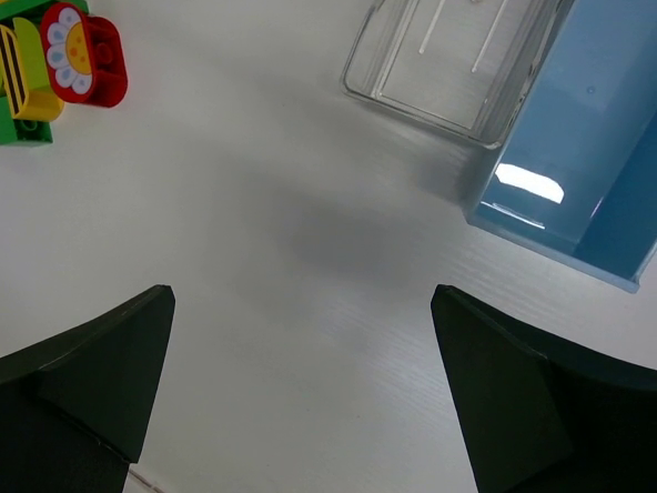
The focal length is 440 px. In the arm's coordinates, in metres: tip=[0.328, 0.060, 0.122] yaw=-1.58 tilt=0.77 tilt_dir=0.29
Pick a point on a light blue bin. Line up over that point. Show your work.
Light blue bin: at (579, 171)
Going straight down, the gripper lands at: (362, 240)
Offset right in the picture: about 0.123 m
Offset up in the picture: about 0.043 m
Picture right, in the arm's axes = (cos(yaw), sin(yaw)) = (cos(-1.58), sin(-1.58)) = (-0.009, -1.000)
Picture up, in the arm's axes = (-sin(yaw), cos(yaw)) = (1.000, -0.009)
Move = offset right * picture right + offset up * picture up = 0.123 * (-0.009, -1.000) + 0.043 * (1.000, -0.009) = (0.042, -0.123) m
Target = tip + move = (0.328, 0.060) + (0.042, -0.123) = (0.370, -0.063) m
Length of the move = sqrt(0.042^2 + (-0.123)^2) = 0.130 m
Lined up before moving (within 0.02 m)? 0.130 >= 0.02, so no
